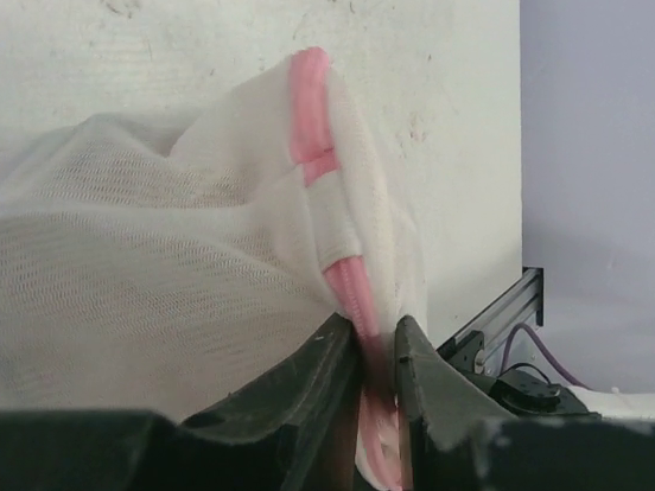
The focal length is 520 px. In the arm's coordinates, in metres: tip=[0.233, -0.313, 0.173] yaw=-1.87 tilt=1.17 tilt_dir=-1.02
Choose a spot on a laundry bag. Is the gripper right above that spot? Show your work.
Laundry bag: pixel (152, 246)
Going straight down, the gripper lands at: (90, 275)
Error right in the image ≈ -0.033 m, after correcting for the viewing angle (in raw pixels, the point is right of the landing spot)
Error up in the image ≈ 0.021 m
Image right, in the arm's axes = (cos(yaw), sin(yaw)) = (cos(-1.87), sin(-1.87)) = (-0.295, -0.956)
Image up, in the arm's axes = (-sin(yaw), cos(yaw)) = (0.956, -0.295)
Move = error right × image right + error up × image up = -0.033 × (-0.295, -0.956) + 0.021 × (0.956, -0.295) = (0.030, 0.025) m
Target = tip + move = (0.233, -0.313) + (0.030, 0.025) = (0.263, -0.288) m
Distance to move = √(0.030² + 0.025²) = 0.039 m
Lined up (within 0.02 m)? 0.039 ≥ 0.02, so no
